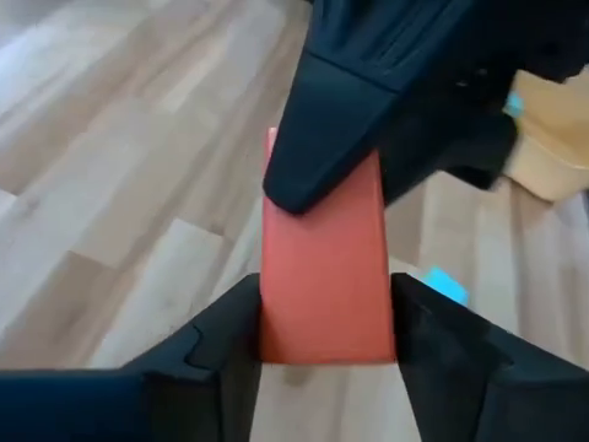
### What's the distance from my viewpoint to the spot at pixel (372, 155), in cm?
10.1 cm.

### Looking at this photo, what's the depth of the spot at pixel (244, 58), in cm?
37.9 cm.

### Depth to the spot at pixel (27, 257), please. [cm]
22.4 cm.

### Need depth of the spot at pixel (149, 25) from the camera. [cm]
36.4 cm.

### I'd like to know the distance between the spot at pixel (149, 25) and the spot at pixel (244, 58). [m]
0.091 m.

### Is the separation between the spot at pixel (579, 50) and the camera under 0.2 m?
Yes.

